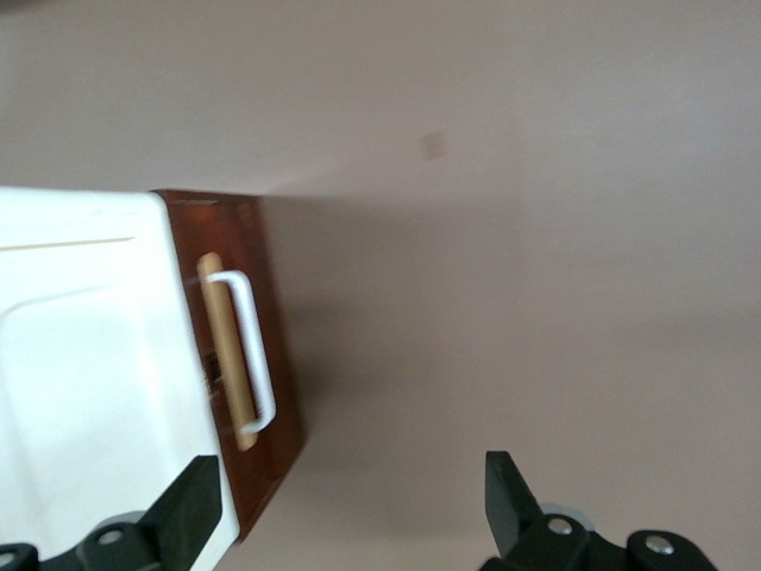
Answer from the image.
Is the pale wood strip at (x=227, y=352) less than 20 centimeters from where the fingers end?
Nope.
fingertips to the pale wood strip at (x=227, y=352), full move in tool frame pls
14.4 centimeters to the left / 5.9 centimeters down / 29.7 centimeters forward.
